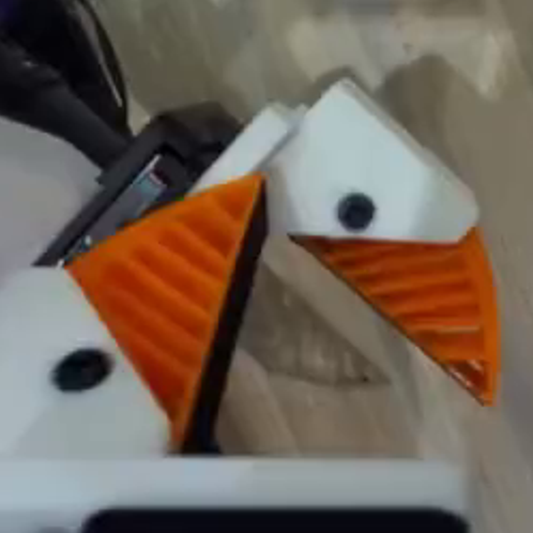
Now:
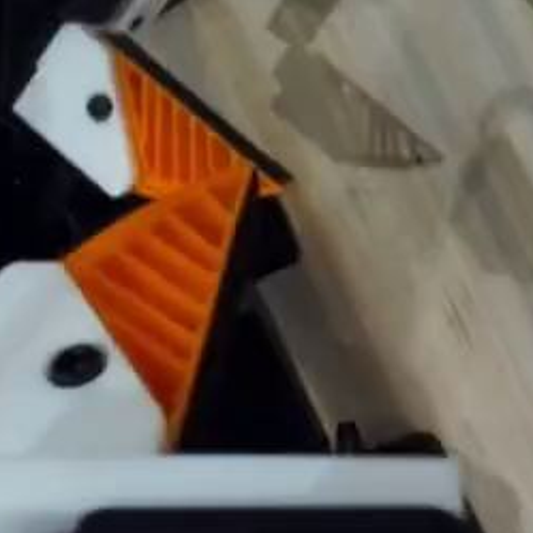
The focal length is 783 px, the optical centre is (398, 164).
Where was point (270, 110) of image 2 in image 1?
hidden
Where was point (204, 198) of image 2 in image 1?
on the gripper
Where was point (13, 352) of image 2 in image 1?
on the gripper
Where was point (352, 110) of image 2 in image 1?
[289, 322]
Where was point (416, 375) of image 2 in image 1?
out of view
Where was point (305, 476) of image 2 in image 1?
on the gripper
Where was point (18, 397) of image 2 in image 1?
on the gripper
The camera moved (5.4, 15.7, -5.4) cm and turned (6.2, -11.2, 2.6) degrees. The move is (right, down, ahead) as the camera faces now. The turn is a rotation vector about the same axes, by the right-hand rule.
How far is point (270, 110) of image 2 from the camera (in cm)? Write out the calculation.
Match in image 1: hidden, so can't triangulate
Depth by eye: about 46.8 cm
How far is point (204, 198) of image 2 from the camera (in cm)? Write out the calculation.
Match in image 1: it moves with the camera, so can't triangulate
Depth by eye: about 16.8 cm
